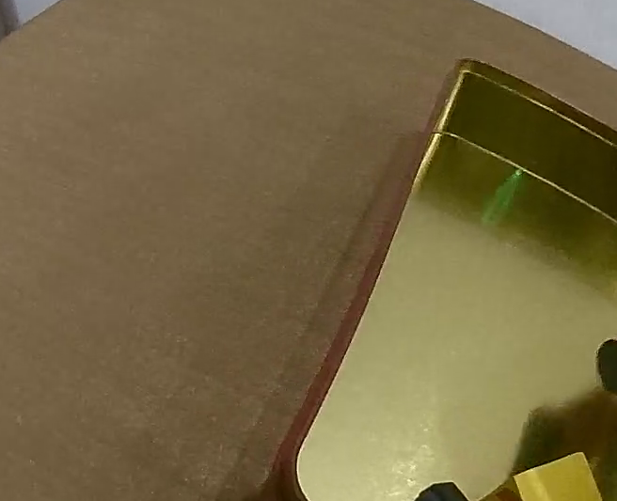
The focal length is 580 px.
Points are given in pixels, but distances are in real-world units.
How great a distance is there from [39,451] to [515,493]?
5.78 inches

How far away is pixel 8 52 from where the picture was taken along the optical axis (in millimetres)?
312

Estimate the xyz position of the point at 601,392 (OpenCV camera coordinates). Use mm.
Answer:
(124, 53, 212)

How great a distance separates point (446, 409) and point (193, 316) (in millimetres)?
97

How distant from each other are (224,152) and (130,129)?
4.9 centimetres

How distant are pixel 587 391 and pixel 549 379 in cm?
1.9

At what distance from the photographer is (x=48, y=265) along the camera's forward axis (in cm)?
21.0

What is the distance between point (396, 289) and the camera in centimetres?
22.6

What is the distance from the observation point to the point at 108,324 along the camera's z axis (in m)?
0.197

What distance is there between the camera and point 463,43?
0.386m

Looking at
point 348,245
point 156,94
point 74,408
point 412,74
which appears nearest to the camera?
point 74,408

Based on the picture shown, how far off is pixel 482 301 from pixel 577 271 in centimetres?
6.2

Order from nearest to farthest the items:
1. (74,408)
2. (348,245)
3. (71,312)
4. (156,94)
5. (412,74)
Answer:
(74,408), (71,312), (348,245), (156,94), (412,74)

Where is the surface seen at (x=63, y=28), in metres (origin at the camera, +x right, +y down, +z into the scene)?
(-0.151, -0.150, 0.334)

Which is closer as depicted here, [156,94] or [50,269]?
[50,269]

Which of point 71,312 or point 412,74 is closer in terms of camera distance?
point 71,312

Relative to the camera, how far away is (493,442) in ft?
0.626

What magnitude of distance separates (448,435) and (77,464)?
0.408ft

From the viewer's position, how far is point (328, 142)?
0.283 m

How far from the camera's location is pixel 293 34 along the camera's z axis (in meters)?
0.355

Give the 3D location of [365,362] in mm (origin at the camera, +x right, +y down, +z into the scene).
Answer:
(21, 39, 202)

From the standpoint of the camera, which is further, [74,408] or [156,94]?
[156,94]

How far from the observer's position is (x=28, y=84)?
0.949 ft
